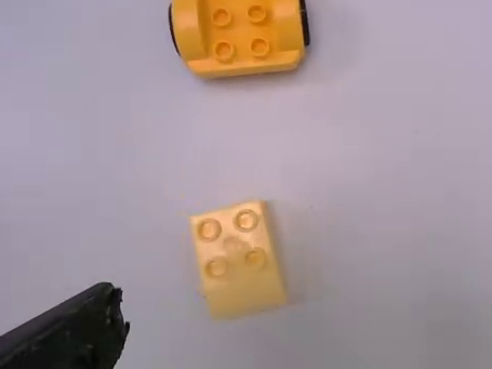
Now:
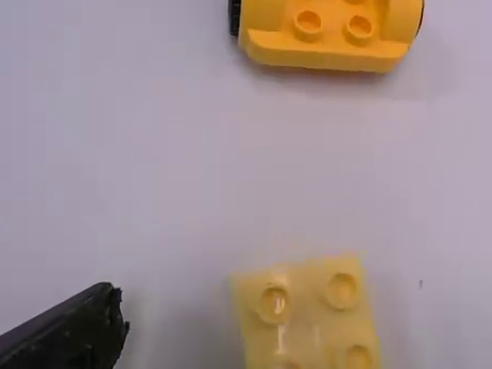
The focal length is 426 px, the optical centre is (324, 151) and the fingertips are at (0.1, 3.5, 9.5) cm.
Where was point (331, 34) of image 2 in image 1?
[242, 53]
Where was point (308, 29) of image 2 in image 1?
[223, 56]
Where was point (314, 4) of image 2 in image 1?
[229, 33]
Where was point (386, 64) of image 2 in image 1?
[286, 66]
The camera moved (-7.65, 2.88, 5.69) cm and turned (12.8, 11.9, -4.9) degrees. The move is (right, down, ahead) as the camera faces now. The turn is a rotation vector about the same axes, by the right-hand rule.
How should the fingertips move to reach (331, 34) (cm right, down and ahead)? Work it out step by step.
In image 1: (242, 53)
Lens distortion: small
Corrected for the turn = (242, 53) rotated by (-12.8, -11.9, 4.9) degrees = (154, 136)
Disparity in x = 154 - 331 = -177 px
Pixels from centre = 154 - 324 = -170 px
Depth = (focal length * move right - pixels from centre * move ahead) / disparity = (426 * (-7.65) - (-170) * 5.69) / (-177) = (-3258.9 - (-967.3)) / (-177) = -2291.6 / (-177) = 12.9 cm
Right of the camera = (x - centre x) * depth / focal length = (331 - 324) * 12.9 / 426 = 0.2 cm
Down from the camera = (y - centre y) * depth / focal length = (34 - 151) * 12.9 / 426 = -3.5 cm
From the fingertips = (right, down, depth) - fingertips = (0.2, -3.5, 12.9) - (0.1, 3.5, 9.5) = (0.1, -7.0, 3.4) cm
Between the fingers? no
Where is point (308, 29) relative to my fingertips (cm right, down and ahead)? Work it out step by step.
In image 1: (223, 56)
Lens distortion: small
Corrected for the turn = (223, 56) rotated by (-12.8, -11.9, 4.9) degrees = (132, 137)
Disparity in x = 132 - 308 = -176 px
Pixels from centre = 132 - 324 = -192 px
Depth = (focal length * move right - pixels from centre * move ahead) / disparity = (426 * (-7.65) - (-192) * 5.69) / (-176) = (-3258.9 - (-1092.48)) / (-176) = -2166.42 / (-176) = 12.3 cm
Right of the camera = (x - centre x) * depth / focal length = (308 - 324) * 12.3 / 426 = -0.5 cm
Down from the camera = (y - centre y) * depth / focal length = (29 - 151) * 12.3 / 426 = -3.5 cm
From the fingertips = (right, down, depth) - fingertips = (-0.5, -3.5, 12.3) - (0.1, 3.5, 9.5) = (-0.6, -7.0, 2.8) cm
Between the fingers? no
